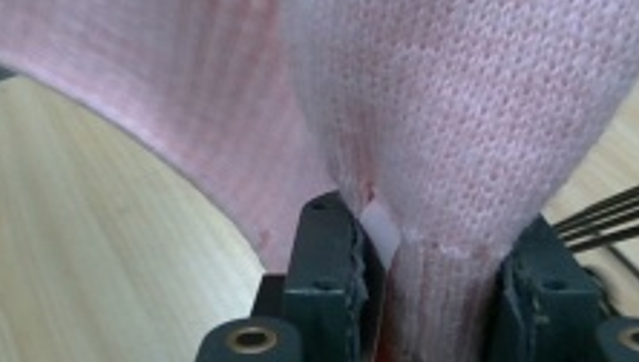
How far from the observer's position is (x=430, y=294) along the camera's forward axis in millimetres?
84

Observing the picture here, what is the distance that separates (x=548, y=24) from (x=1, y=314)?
356 millimetres

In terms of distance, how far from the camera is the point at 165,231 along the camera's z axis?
0.385 meters

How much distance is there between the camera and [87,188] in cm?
41.0

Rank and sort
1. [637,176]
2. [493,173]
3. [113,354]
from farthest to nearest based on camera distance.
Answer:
[637,176]
[113,354]
[493,173]

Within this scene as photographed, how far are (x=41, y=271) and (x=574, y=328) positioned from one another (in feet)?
1.161

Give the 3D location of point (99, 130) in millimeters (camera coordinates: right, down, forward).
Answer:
(-151, -34, 445)

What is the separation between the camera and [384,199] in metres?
0.088

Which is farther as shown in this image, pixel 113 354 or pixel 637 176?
pixel 637 176

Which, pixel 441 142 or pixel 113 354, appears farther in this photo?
pixel 113 354

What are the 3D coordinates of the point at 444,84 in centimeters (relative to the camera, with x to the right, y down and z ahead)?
(1.6, -1.2, 7.6)

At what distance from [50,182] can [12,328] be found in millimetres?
106

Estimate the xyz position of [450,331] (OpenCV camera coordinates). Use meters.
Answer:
(0.018, 0.021, 0.086)

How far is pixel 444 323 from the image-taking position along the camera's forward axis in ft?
0.281

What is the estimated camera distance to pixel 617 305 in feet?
1.117

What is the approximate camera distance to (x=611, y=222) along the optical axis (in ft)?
1.248

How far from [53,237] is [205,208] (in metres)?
0.091

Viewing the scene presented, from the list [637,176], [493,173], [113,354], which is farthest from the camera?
[637,176]

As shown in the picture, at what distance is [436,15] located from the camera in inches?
2.92

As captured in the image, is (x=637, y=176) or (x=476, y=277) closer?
(x=476, y=277)

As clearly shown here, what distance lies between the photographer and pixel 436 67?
0.076 meters

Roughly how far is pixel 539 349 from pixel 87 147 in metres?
0.408
